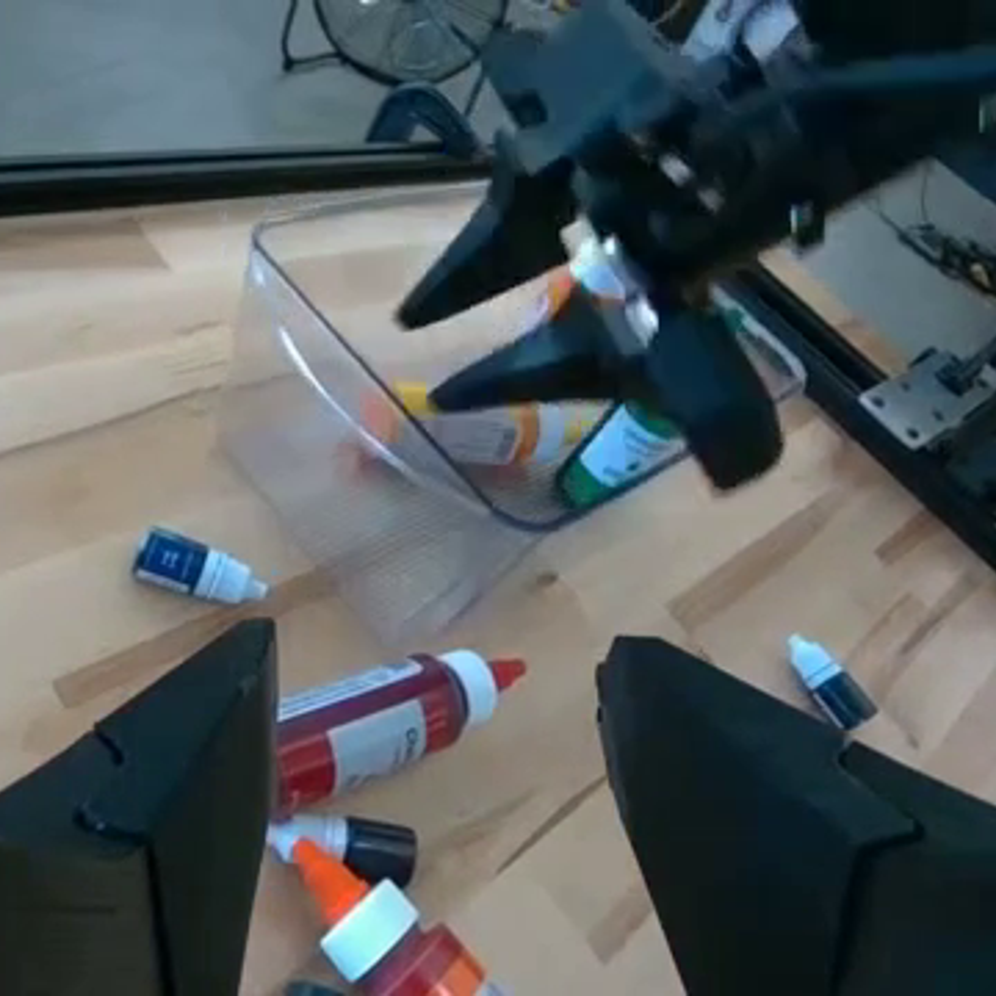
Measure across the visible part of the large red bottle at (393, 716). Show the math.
Physical size ≈ 3.6 cm
Edges: (378, 668), (410, 766)
Size in pixels = sqrt((410 - 378)^2 + (766 - 668)^2) = 103 px
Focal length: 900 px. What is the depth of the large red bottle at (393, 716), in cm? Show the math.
Depth = focal length * physical size / size in pixels = 900 * 3.6 / 103 = 31.5 cm
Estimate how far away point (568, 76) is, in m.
0.282
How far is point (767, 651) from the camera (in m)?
0.477
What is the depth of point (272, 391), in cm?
37.0
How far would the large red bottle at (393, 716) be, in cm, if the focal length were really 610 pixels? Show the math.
Depth = focal length * physical size / size in pixels = 610 * 3.6 / 103 = 21.3 cm
